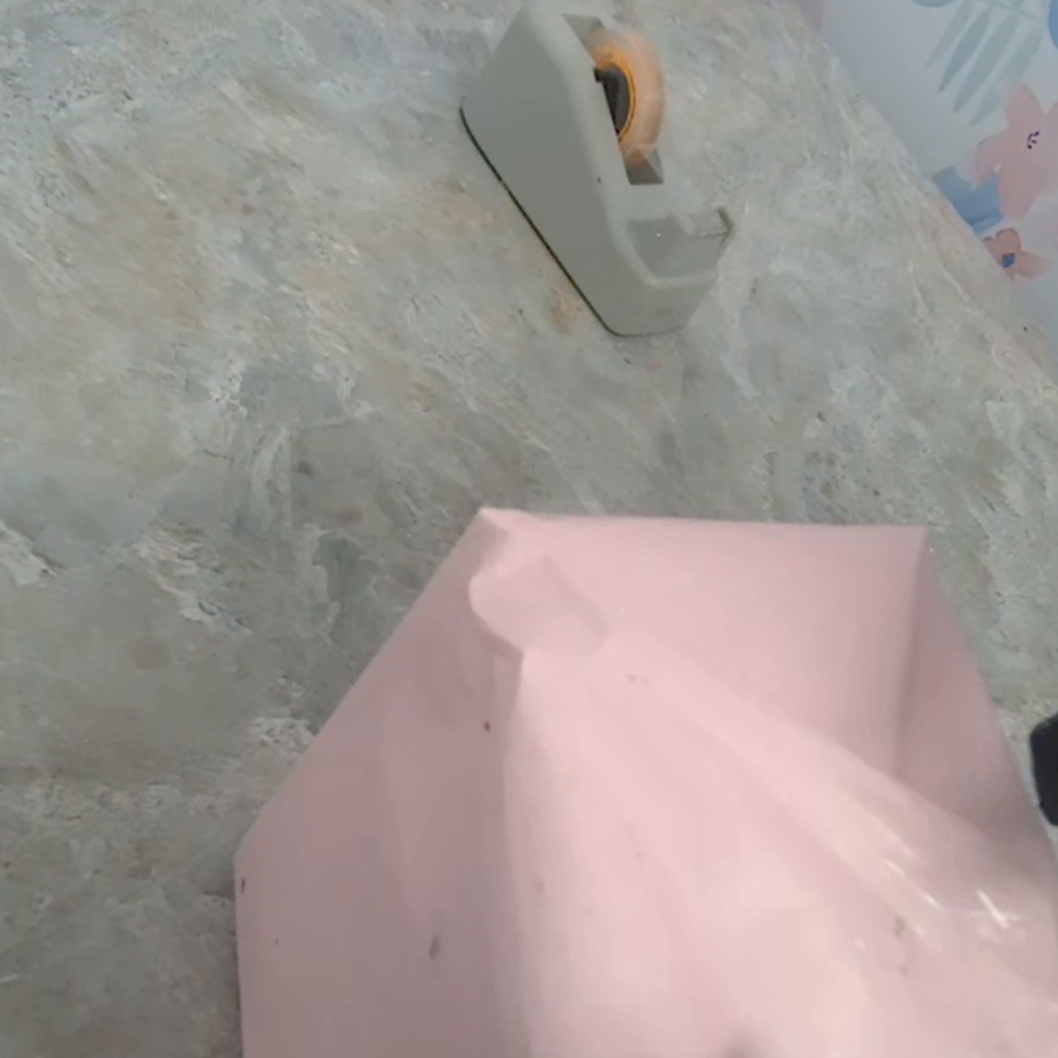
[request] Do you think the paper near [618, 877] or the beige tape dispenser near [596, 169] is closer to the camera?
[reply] The paper
